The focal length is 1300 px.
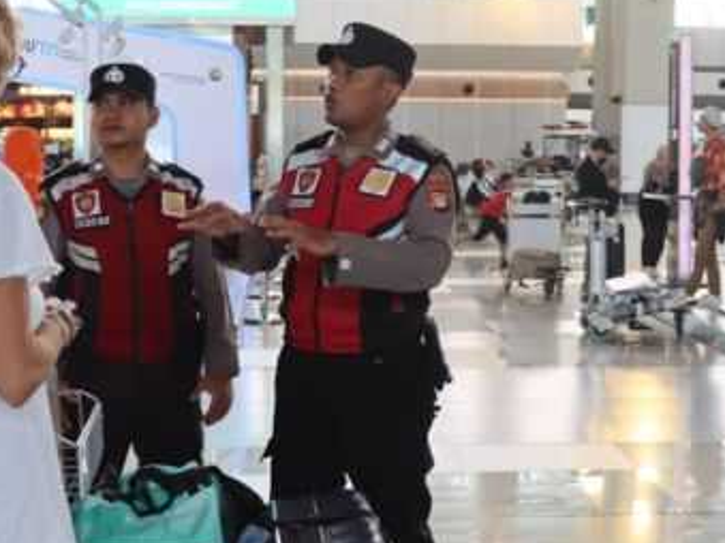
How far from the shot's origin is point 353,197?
2.84 metres

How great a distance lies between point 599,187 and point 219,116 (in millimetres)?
6080

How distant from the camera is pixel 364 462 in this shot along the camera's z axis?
2.84 meters

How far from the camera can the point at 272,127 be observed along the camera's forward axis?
309 inches

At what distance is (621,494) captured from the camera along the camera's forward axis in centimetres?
502

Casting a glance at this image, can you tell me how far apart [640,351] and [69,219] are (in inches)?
241

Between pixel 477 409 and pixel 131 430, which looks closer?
pixel 131 430

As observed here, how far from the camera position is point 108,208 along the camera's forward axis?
125 inches

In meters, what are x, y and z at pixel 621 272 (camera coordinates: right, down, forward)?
(2.27, 0.01, 11.25)

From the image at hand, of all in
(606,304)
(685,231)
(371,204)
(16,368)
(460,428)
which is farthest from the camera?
(685,231)

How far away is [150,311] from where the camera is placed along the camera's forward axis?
10.5ft

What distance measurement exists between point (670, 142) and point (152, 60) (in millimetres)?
5765

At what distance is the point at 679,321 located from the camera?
30.8ft

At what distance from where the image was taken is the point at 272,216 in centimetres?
278

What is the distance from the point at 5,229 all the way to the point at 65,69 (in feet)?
15.6

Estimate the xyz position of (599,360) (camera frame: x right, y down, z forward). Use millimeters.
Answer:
(1545, 578, 8368)

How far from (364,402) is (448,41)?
69.4 feet

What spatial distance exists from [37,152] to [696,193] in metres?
5.94

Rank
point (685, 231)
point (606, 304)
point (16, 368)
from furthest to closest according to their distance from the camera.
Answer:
point (685, 231) > point (606, 304) > point (16, 368)

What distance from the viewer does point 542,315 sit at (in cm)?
1080

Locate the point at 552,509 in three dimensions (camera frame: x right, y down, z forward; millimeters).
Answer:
(713, 890, 4840)

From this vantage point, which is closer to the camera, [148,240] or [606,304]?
[148,240]

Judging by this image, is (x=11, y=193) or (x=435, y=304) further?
(x=435, y=304)
